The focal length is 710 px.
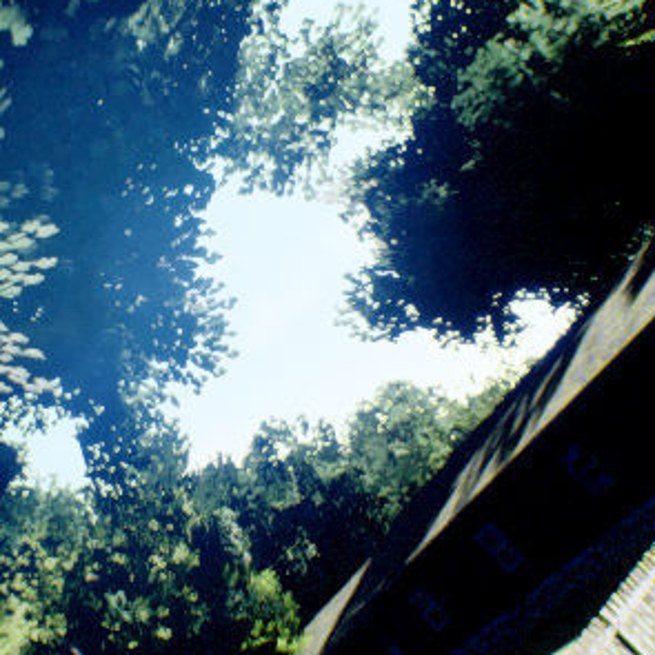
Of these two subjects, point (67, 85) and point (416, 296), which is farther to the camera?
point (416, 296)

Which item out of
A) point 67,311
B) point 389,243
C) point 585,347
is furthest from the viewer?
point 389,243

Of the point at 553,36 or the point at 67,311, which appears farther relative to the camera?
the point at 553,36

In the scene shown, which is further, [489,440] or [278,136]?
[489,440]

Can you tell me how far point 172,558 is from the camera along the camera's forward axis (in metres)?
45.9

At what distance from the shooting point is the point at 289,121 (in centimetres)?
2681

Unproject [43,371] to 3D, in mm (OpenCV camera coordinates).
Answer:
(-8070, 1246, 19098)

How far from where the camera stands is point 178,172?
19.0m

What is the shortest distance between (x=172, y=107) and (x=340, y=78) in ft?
20.6

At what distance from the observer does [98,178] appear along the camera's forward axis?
22384 millimetres

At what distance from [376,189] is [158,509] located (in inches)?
1011

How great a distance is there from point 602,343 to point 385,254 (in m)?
16.2

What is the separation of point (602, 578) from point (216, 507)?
90.9 feet

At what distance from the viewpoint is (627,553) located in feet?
92.0

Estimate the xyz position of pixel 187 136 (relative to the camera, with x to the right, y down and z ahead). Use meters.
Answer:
(-5.21, -7.07, 25.18)

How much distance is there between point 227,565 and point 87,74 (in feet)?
122

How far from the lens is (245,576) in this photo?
48.4 meters

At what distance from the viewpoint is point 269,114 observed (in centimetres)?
2643

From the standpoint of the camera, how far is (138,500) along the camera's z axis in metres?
44.9

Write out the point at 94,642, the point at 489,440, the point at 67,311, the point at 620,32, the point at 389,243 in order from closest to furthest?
1. the point at 67,311
2. the point at 489,440
3. the point at 620,32
4. the point at 389,243
5. the point at 94,642

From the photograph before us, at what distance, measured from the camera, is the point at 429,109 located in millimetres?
46591

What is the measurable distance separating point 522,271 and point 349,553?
3622 centimetres

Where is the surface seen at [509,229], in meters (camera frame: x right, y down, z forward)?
(8.22, -4.78, 35.54)
